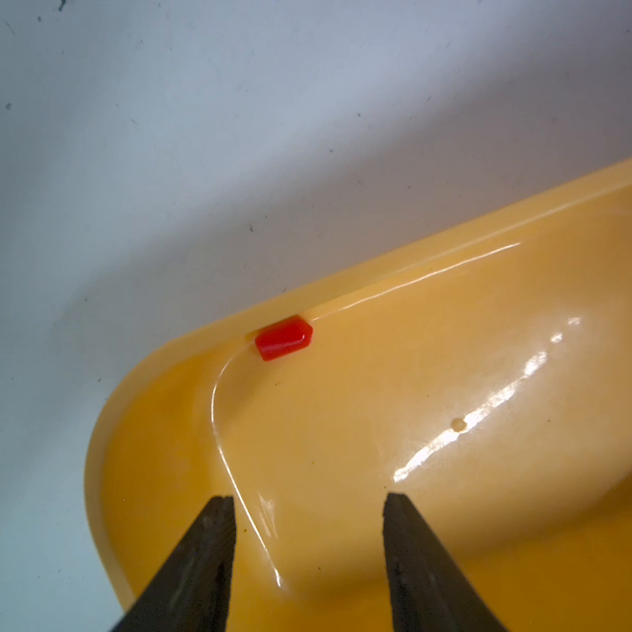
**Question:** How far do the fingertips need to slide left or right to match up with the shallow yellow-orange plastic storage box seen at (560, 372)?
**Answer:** Right: 10.3 cm.

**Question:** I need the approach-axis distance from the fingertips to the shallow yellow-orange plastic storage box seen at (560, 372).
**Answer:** Approximately 5.7 cm.

